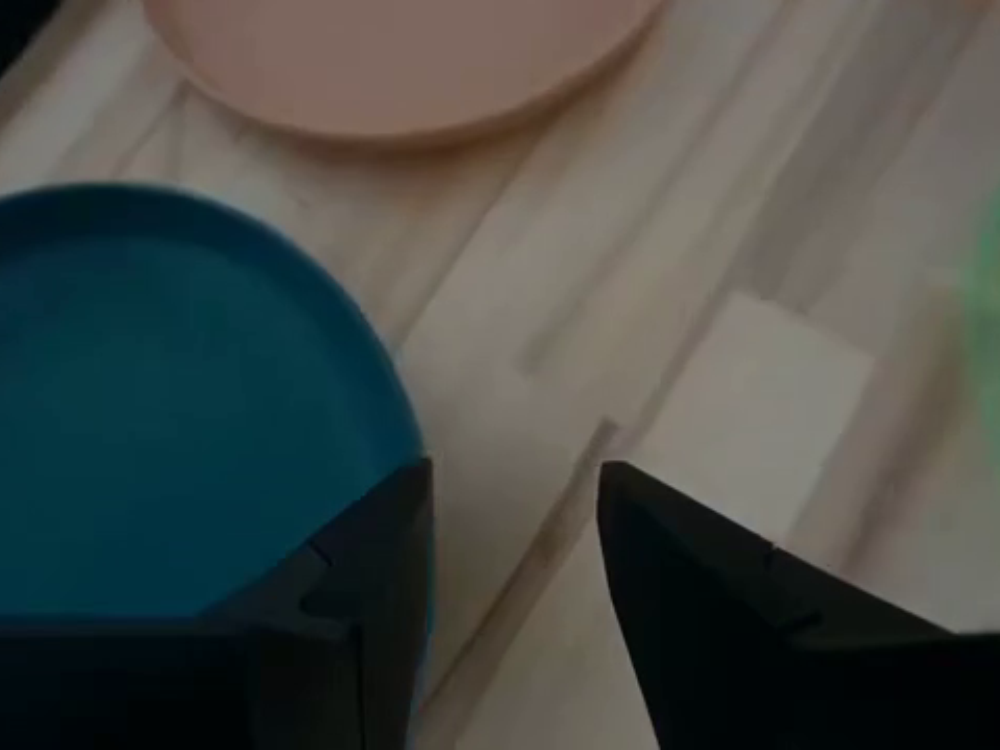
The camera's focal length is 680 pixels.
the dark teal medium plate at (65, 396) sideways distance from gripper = 12.5 cm to the left.
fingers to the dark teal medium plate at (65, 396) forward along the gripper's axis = 8.2 cm.
